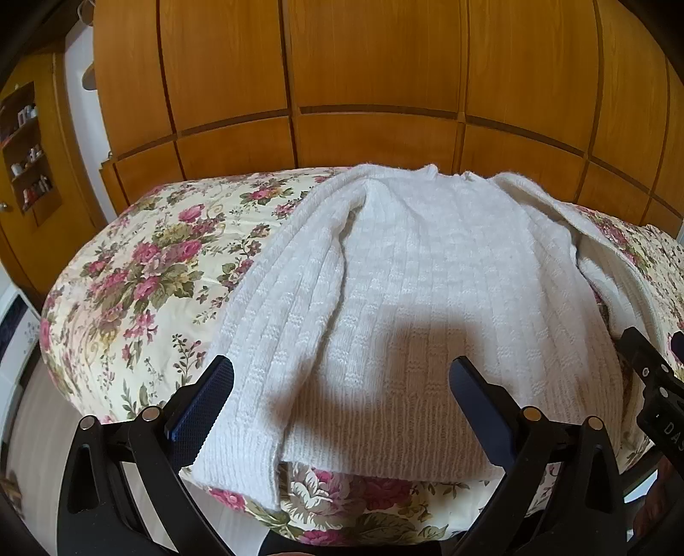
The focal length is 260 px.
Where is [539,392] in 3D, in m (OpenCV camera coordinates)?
(0.158, 0.086, 0.153)

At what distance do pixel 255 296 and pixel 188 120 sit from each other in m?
0.636

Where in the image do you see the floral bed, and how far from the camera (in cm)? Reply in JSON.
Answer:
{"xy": [141, 274], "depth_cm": 31.7}

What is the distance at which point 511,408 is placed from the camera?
65mm

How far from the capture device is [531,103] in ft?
1.291

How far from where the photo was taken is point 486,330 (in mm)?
209

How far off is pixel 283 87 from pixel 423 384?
648 millimetres

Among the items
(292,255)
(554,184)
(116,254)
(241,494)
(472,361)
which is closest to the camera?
(241,494)

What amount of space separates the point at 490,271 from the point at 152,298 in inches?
16.12

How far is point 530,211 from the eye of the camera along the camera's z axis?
330 mm

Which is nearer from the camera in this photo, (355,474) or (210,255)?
(355,474)

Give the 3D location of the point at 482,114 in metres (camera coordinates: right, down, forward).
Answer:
(0.328, -0.400, 0.453)

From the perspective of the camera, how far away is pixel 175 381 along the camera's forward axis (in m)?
0.197

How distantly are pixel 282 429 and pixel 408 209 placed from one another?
30.4cm

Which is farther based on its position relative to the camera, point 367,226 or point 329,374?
point 367,226

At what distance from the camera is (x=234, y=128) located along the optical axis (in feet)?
1.831

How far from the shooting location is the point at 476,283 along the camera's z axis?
0.251m

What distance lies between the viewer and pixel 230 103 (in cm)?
50.4
